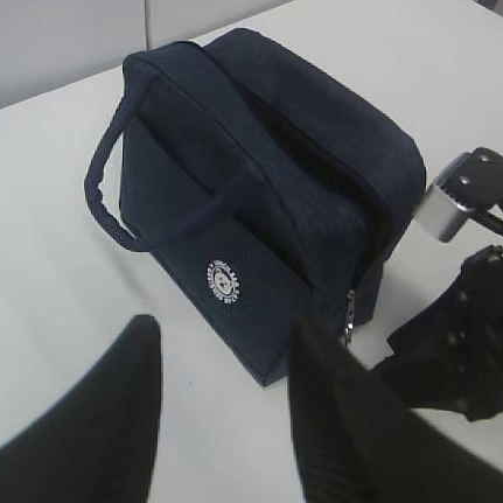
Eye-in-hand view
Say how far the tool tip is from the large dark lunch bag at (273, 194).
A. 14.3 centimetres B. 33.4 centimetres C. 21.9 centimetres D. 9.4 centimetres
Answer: C.
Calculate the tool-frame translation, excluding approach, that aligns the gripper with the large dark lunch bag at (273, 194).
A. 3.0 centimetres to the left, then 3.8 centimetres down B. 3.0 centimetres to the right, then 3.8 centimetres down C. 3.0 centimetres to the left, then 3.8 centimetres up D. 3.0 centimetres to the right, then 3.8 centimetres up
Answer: B.
